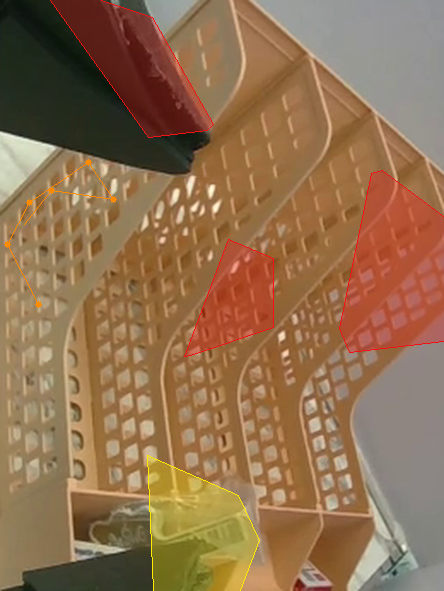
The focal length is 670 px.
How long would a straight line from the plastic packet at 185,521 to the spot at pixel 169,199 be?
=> 9.7 in.
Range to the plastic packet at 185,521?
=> 16.5 in.
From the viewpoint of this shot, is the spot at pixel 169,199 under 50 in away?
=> Yes.
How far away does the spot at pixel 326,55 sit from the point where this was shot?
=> 31.6 in.
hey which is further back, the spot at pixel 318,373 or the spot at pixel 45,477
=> The spot at pixel 318,373.
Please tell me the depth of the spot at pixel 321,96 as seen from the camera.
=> 17.8 in.
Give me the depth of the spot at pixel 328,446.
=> 25.4 in.
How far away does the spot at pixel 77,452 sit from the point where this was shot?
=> 20.1 in.
